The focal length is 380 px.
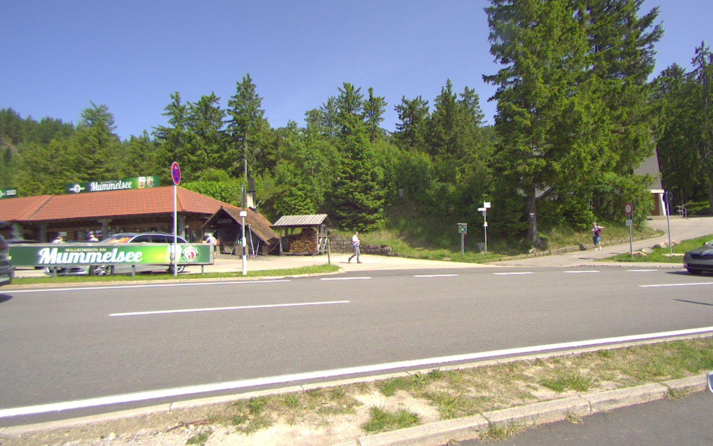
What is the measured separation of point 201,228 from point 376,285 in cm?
2473

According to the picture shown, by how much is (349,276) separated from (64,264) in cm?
800

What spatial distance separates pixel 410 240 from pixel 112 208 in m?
23.0

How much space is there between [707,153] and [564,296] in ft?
196

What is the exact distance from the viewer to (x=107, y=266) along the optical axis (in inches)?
450

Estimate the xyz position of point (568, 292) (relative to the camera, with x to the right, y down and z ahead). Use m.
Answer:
(4.67, 1.47, 8.23)

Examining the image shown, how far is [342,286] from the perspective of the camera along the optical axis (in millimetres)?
8723

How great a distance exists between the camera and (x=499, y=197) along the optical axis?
28137mm

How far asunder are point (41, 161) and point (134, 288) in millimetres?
66151

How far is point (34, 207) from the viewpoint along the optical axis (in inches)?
1298

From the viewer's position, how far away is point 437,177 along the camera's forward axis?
1317 inches

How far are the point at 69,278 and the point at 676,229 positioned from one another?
122 ft

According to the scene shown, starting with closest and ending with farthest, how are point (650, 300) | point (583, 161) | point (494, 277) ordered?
point (650, 300), point (494, 277), point (583, 161)

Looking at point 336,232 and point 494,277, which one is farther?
point 336,232

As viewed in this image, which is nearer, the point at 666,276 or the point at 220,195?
the point at 666,276

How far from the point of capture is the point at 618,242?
80.1ft

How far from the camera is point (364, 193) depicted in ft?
96.1

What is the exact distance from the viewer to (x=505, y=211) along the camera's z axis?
2368 centimetres

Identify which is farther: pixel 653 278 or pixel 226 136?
pixel 226 136

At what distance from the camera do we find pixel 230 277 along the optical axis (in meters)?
10.1

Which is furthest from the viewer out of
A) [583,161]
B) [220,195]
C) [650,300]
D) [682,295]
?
[220,195]

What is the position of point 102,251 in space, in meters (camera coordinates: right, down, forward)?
(-6.79, 0.73, 10.15)

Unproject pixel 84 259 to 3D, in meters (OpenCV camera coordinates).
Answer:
(-7.22, 0.92, 10.06)
